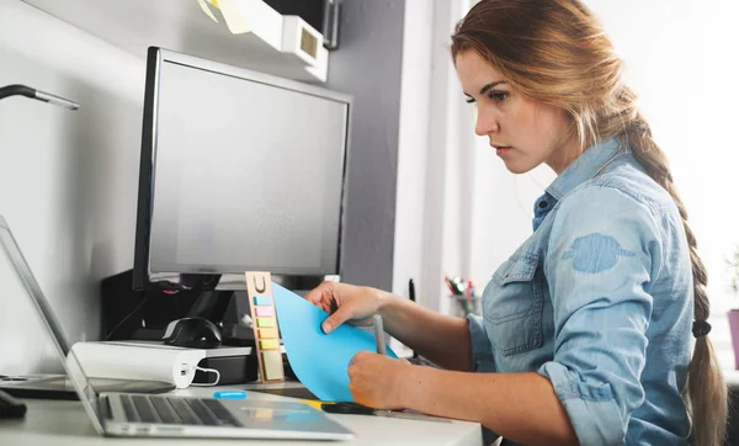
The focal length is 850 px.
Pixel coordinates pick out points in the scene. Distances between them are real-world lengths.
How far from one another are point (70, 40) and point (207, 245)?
40 centimetres

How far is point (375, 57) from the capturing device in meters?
1.97

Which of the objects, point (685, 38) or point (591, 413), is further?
point (685, 38)

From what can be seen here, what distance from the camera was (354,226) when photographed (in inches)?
77.6

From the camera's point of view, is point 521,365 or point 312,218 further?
point 312,218

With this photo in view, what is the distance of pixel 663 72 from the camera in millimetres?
2281

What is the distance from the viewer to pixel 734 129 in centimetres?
223

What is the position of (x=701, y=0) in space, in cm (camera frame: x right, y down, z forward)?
(89, -60, 228)

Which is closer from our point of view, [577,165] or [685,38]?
[577,165]

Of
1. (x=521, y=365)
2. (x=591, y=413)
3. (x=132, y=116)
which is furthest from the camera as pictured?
(x=132, y=116)

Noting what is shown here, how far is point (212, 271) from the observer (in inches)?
55.2

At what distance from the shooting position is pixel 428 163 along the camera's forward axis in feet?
7.24

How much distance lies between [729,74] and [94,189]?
5.49 feet

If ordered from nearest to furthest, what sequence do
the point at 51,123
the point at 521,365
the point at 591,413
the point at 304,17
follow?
the point at 591,413, the point at 521,365, the point at 51,123, the point at 304,17

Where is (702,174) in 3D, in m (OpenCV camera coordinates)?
(0.88, -0.13, 2.24)

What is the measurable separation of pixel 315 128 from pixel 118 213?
402mm

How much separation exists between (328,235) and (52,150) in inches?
22.3

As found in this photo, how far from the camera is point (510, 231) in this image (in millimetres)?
2367

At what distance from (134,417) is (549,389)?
434 millimetres

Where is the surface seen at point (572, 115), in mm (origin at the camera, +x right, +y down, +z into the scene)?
(278, -148, 1163)

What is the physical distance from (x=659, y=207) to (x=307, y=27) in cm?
91

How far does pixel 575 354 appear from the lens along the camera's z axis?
0.90 meters

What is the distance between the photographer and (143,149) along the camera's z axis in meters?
1.28
